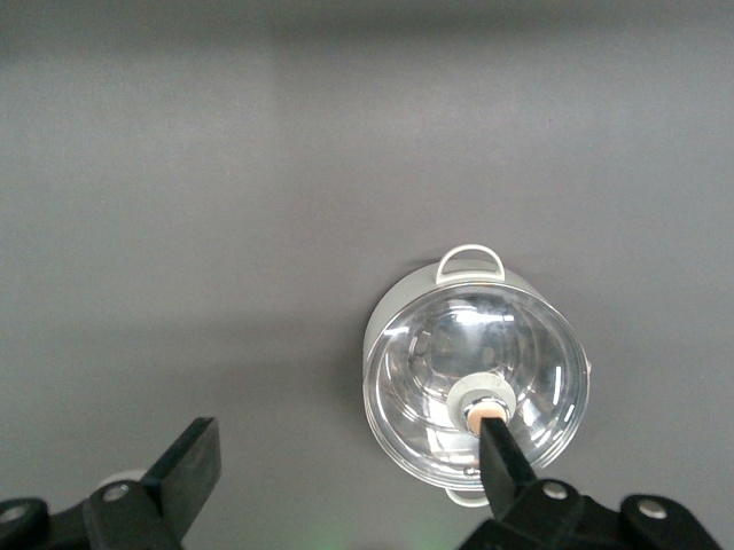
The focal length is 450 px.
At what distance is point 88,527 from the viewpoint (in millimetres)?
96

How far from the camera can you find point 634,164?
547mm

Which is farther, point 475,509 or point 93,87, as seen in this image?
point 475,509

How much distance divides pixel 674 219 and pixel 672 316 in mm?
130

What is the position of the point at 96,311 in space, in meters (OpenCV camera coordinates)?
(-0.373, 0.047, 0.601)

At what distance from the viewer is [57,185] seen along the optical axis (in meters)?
0.566

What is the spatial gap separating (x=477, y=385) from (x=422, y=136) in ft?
1.000

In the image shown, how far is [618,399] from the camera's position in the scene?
0.612m

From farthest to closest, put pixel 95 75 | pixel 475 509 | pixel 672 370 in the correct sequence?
pixel 475 509 → pixel 672 370 → pixel 95 75

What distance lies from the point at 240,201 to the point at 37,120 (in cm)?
27.0

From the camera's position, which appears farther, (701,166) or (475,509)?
(475,509)

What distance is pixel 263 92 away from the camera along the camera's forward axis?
0.539 metres

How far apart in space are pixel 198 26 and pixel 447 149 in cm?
33.3

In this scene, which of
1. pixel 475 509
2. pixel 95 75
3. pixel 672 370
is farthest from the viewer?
pixel 475 509

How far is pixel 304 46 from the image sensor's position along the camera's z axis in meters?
0.527

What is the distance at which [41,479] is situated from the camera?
25.80 inches

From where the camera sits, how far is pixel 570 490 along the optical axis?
0.338ft

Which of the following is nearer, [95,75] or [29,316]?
[95,75]

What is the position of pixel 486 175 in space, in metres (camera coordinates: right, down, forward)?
(0.146, -0.126, 0.554)

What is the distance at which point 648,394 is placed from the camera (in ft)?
2.001

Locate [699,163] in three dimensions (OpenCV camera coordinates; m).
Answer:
(0.408, -0.141, 0.545)

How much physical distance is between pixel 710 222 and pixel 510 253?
0.836ft

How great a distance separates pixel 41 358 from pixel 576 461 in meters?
0.772
